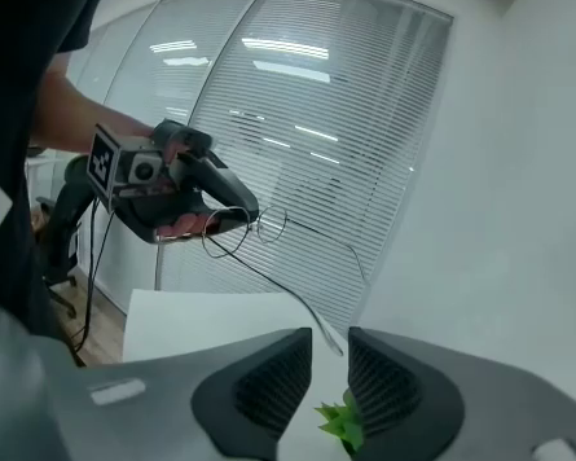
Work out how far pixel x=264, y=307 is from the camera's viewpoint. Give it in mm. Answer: 596
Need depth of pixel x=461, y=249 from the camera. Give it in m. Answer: 0.451
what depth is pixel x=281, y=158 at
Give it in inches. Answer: 31.3
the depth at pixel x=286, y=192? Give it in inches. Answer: 31.8
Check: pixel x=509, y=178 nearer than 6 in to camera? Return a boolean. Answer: False
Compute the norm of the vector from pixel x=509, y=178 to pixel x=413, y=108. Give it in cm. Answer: 48.7
